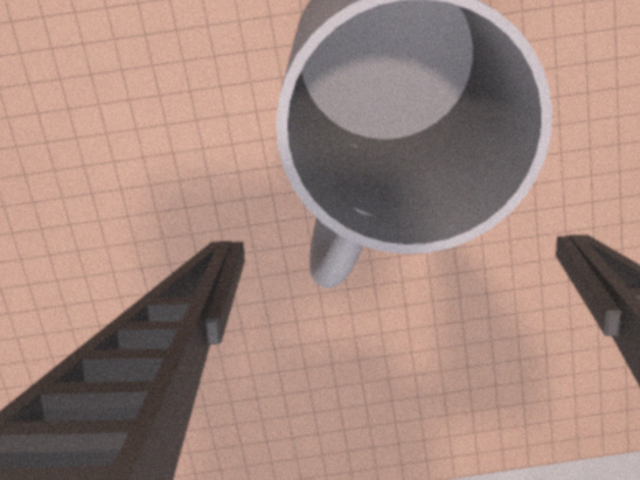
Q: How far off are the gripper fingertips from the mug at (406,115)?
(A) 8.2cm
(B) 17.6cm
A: (B) 17.6cm
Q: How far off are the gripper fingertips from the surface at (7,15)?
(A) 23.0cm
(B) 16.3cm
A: (A) 23.0cm
